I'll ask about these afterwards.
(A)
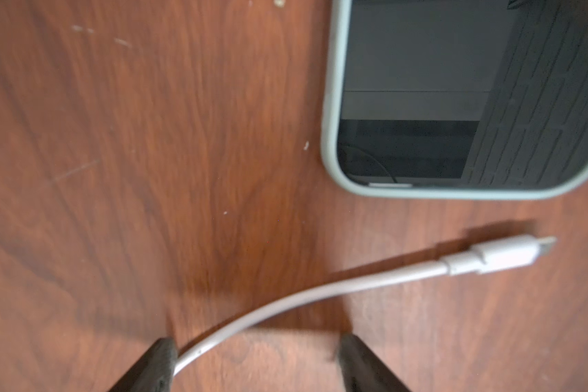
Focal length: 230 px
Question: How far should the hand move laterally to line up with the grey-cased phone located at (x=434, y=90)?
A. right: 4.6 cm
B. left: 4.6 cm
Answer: A

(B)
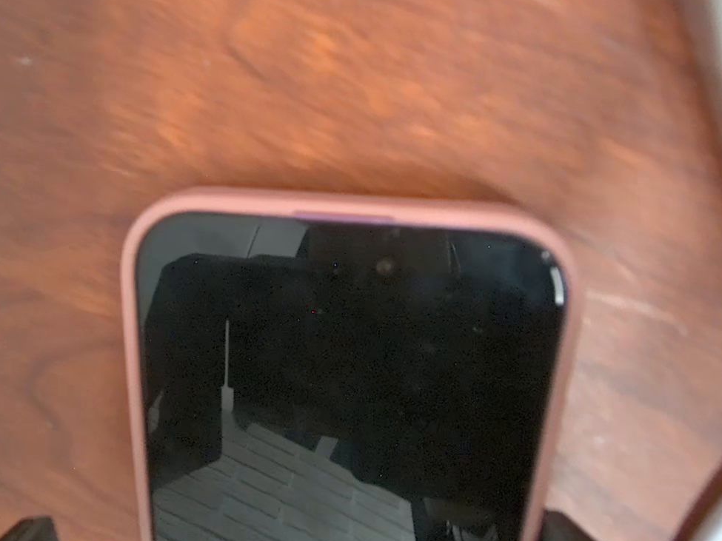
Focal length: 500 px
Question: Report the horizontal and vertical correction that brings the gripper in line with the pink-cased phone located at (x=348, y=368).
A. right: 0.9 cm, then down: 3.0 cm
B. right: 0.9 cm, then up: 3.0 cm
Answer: B

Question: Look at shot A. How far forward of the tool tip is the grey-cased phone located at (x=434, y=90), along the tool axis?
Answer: 0.6 cm.

